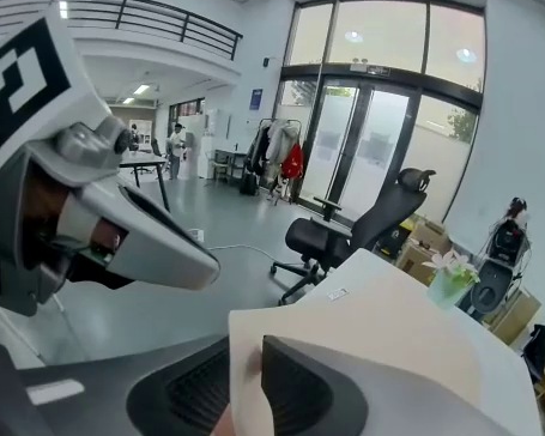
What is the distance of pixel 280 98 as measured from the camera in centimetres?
343.5

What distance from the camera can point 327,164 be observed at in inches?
123.18

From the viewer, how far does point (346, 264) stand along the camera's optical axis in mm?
423

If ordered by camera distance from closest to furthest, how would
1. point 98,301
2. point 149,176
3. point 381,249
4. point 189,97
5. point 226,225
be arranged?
point 98,301
point 226,225
point 381,249
point 149,176
point 189,97

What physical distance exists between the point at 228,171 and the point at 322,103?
2312 millimetres

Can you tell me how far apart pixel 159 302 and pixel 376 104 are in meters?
3.65

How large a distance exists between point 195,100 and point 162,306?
586.0 centimetres

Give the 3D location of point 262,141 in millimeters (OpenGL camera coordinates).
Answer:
(-161, 1430, -3322)

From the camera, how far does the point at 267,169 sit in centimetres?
360.3

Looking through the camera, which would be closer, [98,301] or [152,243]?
[152,243]

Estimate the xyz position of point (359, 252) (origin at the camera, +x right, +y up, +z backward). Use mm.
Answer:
(262, -95, -509)

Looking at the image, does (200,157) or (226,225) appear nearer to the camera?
(226,225)

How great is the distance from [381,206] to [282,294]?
950 mm

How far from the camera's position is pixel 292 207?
3307 millimetres

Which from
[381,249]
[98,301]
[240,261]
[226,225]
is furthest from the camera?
[381,249]

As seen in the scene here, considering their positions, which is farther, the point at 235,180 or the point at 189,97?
the point at 189,97

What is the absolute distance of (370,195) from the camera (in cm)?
278.4

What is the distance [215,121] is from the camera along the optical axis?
379.3 centimetres

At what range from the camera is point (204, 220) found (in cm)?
210.9

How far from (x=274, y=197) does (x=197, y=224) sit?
1662 millimetres

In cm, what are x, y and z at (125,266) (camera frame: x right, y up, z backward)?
(-7.5, -2.3, -7.2)

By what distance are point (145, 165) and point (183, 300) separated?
119.9 cm

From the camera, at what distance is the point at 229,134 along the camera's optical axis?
4.08 metres
